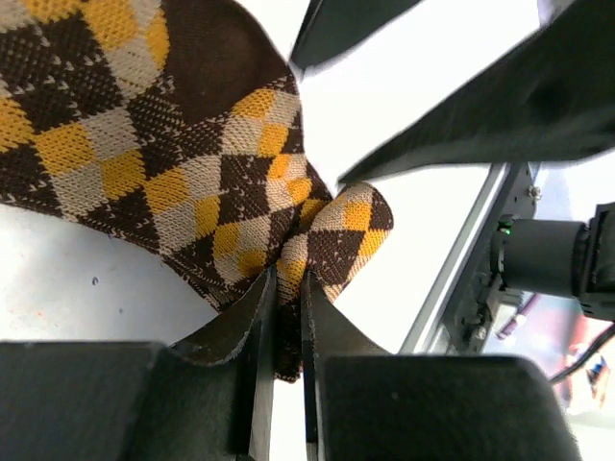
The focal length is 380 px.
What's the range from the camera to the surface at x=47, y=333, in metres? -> About 0.109 metres.
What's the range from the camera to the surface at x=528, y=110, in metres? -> About 0.071 metres.
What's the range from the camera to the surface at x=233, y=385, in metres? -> About 0.062 metres.
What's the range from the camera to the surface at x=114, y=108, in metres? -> About 0.102 metres.
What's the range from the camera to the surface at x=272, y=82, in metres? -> About 0.129 metres.
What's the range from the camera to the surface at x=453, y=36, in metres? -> About 0.268 metres.
